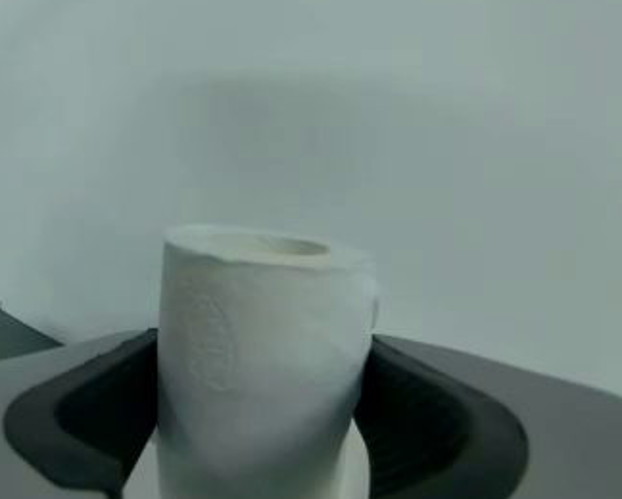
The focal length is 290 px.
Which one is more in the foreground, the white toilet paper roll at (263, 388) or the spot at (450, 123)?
The white toilet paper roll at (263, 388).
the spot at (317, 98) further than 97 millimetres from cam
Yes.
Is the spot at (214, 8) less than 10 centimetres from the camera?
No.
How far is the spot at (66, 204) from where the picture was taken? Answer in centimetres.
19.8 centimetres.
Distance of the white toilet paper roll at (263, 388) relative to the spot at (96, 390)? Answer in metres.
0.047 metres.
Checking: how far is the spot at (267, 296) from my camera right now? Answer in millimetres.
77 millimetres.
